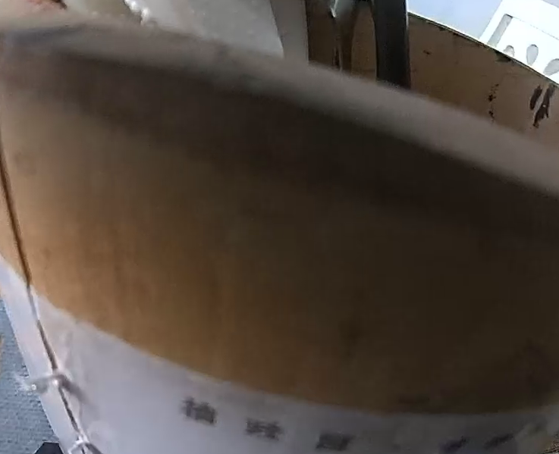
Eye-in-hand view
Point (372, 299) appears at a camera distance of 0.04m.
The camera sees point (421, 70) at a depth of 0.10m.
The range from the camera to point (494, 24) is 0.86m.
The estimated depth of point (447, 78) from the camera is 0.10m.
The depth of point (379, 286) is 0.04m.
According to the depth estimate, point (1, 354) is 0.13m from the camera.
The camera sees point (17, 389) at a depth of 0.12m.
